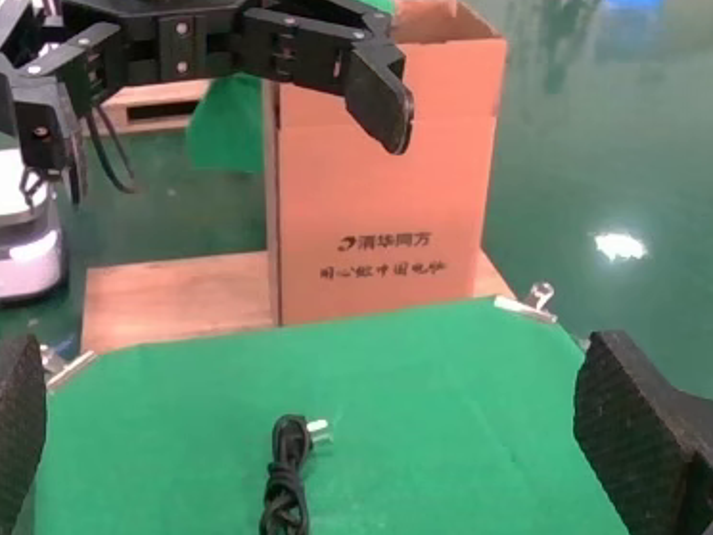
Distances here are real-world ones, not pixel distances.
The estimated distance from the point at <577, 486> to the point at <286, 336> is 1.2 feet.
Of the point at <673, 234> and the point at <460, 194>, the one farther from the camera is the point at <673, 234>.
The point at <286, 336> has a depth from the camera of 3.2 feet.
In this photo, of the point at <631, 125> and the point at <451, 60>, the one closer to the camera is the point at <451, 60>.
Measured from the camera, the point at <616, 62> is 11.4 feet away.
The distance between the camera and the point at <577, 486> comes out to 2.6 feet.
